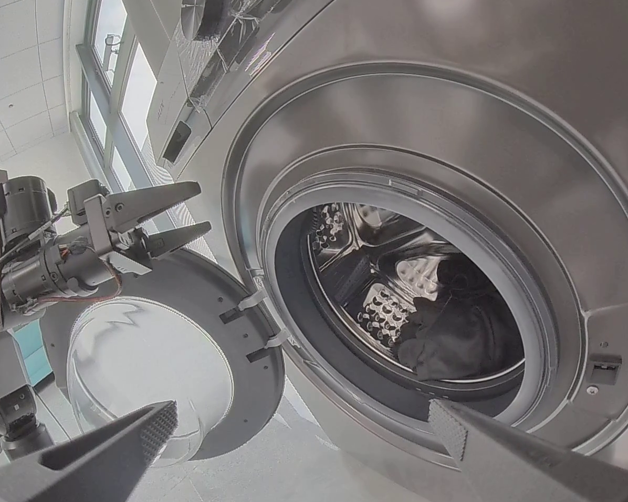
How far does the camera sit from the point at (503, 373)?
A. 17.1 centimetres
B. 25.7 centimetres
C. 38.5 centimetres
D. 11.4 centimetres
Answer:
B. 25.7 centimetres
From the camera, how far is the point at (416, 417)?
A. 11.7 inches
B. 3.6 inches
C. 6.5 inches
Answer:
A. 11.7 inches
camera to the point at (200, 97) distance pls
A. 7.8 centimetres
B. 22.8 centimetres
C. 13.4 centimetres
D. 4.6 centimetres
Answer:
B. 22.8 centimetres
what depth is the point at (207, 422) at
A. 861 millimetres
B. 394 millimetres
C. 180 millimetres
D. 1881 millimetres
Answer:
B. 394 millimetres
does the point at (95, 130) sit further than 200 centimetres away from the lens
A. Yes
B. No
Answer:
A. Yes
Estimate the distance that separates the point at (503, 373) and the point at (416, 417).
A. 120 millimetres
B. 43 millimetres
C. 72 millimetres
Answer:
A. 120 millimetres
